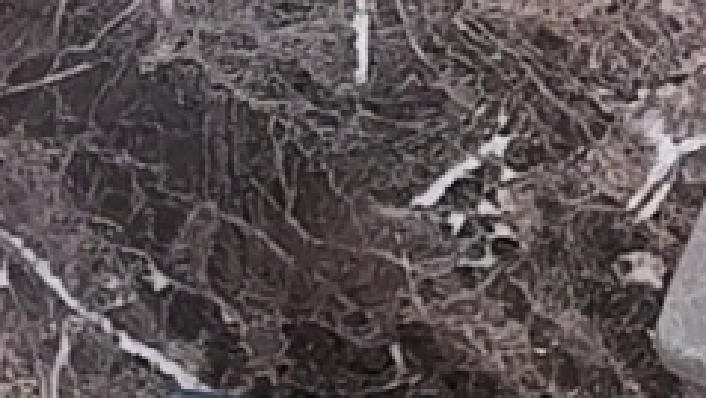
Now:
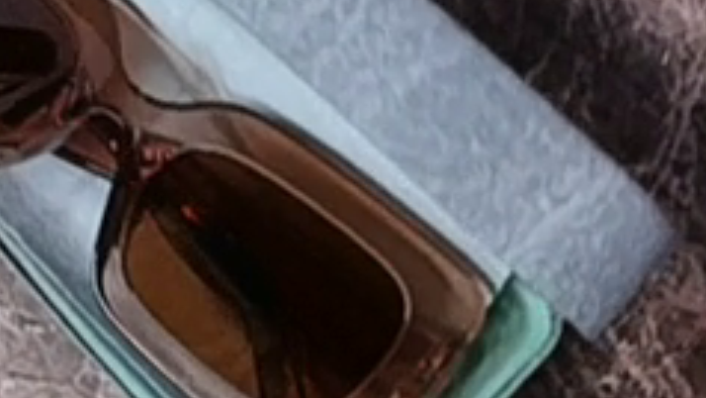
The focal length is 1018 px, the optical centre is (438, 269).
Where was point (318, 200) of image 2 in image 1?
out of view
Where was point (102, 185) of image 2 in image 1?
out of view
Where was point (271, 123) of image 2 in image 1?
out of view
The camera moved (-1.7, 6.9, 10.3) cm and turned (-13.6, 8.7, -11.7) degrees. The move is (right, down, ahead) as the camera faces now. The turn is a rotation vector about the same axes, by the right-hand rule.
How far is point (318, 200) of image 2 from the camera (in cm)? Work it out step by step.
In image 1: out of view, so can't triangulate
Depth by eye ≈ 16.8 cm
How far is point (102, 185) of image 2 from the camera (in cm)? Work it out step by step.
In image 1: out of view, so can't triangulate
Depth by eye ≈ 17.1 cm
